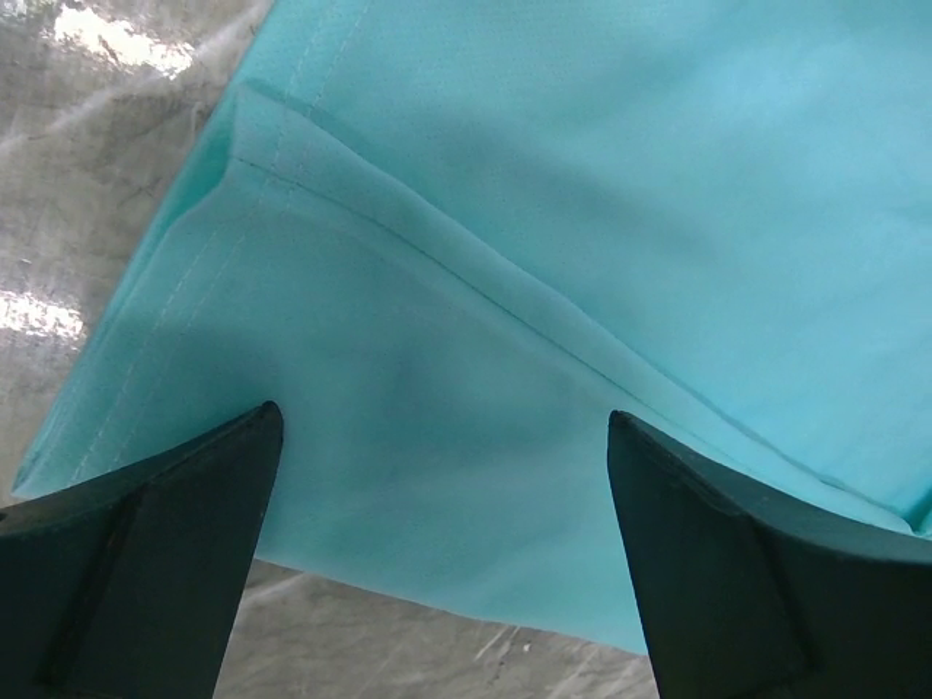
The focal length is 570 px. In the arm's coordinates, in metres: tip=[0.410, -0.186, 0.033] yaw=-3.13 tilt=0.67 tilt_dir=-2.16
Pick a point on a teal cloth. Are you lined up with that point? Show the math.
Teal cloth: at (457, 229)
Going straight down, the gripper lands at: (418, 395)
Offset right in the picture ≈ 0.012 m
Offset up in the picture ≈ 0.047 m
Picture right, in the arm's axes = (cos(yaw), sin(yaw)) = (cos(-3.13), sin(-3.13)) = (-1.000, -0.012)
Picture up, in the arm's axes = (-sin(yaw), cos(yaw)) = (0.012, -1.000)
Move = offset right × picture right + offset up × picture up = 0.012 × (-1.000, -0.012) + 0.047 × (0.012, -1.000) = (-0.011, -0.047) m
Goal = tip + move = (0.410, -0.186) + (-0.011, -0.047) = (0.399, -0.233) m
Distance to move = √((-0.011)² + (-0.047)²) = 0.048 m
Lined up (within 0.02 m)? 0.048 ≥ 0.02, so no
